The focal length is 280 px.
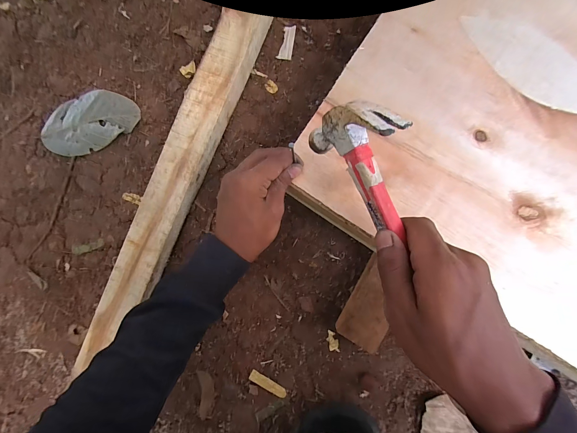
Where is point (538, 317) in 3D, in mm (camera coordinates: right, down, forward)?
(268, 108, 297)

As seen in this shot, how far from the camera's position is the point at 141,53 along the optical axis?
45.4cm

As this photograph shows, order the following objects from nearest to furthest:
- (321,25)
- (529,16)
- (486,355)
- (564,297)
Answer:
1. (486,355)
2. (564,297)
3. (529,16)
4. (321,25)

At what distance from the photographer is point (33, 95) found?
1.504 feet

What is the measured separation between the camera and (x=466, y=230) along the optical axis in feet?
1.01

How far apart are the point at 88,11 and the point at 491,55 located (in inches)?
24.35

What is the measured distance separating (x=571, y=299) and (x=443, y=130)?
0.22 m

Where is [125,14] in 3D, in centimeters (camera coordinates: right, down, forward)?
(-27.3, -33.8, 46.2)

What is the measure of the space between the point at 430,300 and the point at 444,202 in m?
0.17

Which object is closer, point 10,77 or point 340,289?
point 340,289

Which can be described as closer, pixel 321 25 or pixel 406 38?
pixel 406 38

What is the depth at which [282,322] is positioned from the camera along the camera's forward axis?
1.364 feet

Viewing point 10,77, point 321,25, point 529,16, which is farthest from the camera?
point 10,77

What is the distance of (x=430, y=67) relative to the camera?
1.082ft

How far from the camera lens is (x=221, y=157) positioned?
1.395ft

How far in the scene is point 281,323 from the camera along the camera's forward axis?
0.42 metres

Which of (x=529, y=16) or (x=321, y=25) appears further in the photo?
(x=321, y=25)

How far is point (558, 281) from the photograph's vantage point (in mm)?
297

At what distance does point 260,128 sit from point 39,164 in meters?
0.36

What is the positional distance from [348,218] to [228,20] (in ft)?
1.08

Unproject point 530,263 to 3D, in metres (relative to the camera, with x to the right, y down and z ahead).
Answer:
(0.263, 0.051, 0.301)

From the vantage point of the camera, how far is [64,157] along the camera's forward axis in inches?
17.24

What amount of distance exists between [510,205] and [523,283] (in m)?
0.09
